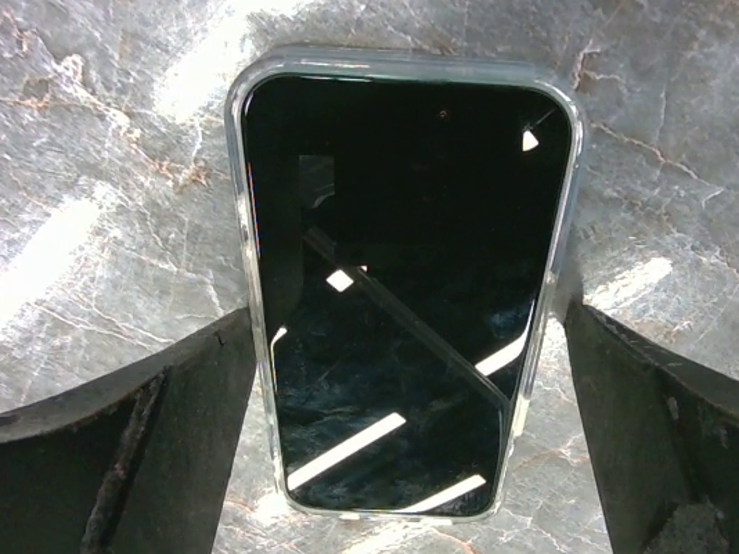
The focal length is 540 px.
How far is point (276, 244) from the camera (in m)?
0.13
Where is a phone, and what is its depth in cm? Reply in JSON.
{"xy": [404, 292], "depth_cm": 13.9}
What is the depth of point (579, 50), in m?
0.12
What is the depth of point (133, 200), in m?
0.13
